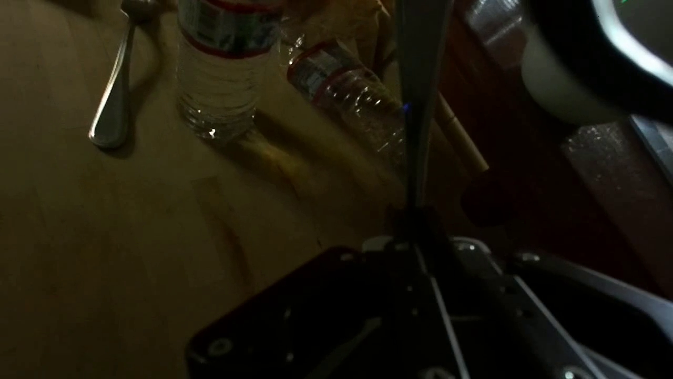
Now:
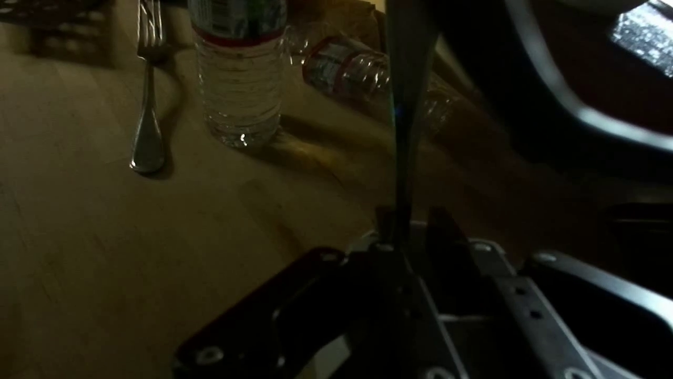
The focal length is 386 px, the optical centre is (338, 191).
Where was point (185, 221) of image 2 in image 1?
[134, 208]
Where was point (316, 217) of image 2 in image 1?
[265, 228]
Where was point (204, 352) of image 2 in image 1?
on the gripper
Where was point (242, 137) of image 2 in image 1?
[210, 130]
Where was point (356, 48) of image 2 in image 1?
[346, 61]
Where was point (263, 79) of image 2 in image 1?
[241, 86]
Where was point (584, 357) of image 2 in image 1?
on the gripper
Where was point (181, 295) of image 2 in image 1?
[115, 284]
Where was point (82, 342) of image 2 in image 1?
[7, 316]
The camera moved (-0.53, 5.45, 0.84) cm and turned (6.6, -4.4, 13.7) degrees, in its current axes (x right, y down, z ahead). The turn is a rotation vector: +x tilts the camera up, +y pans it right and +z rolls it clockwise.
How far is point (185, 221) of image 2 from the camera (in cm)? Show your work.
In image 1: (134, 208)
Lens distortion: small
With the camera's turn undone = (134, 208) rotated by (-6.6, 4.4, -13.7) degrees = (182, 295)
Parallax in y = 295 − 221 = 74 px
Pixels from centre = 295 − 191 = 104 px
Depth = (focal length × move down − pixels from centre × move ahead) / parallax = (386 × 5.45 − 104 × 0.84) / 74 = (2103.7 − 87.36) / 74 = 2016.34 / 74 = 27.2 cm
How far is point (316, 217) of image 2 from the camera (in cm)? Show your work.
In image 1: (265, 228)
Lens distortion: small
With the camera's turn undone = (265, 228) rotated by (-6.6, 4.4, -13.7) degrees = (310, 286)
Parallax in y = 286 − 217 = 69 px
Pixels from centre = 286 − 191 = 95 px
Depth = (focal length × move down − pixels from centre × move ahead) / parallax = (386 × 5.45 − 95 × 0.84) / 69 = (2103.7 − 79.8) / 69 = 2023.9 / 69 = 29.3 cm
